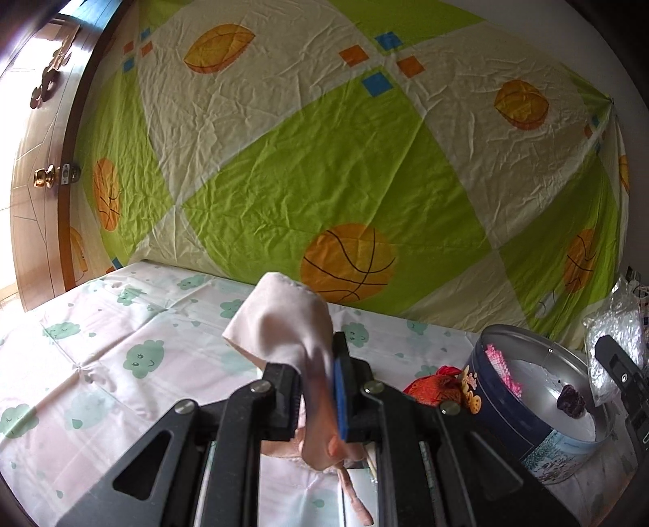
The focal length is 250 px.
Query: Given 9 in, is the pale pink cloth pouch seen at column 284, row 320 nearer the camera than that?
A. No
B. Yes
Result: B.
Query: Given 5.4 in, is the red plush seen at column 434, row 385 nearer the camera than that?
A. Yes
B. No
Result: B.
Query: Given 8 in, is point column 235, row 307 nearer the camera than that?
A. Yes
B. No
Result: B.
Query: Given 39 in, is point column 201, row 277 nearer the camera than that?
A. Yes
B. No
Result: A.
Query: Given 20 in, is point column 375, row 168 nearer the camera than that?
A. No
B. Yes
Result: B.
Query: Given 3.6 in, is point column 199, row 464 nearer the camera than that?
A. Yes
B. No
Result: A.
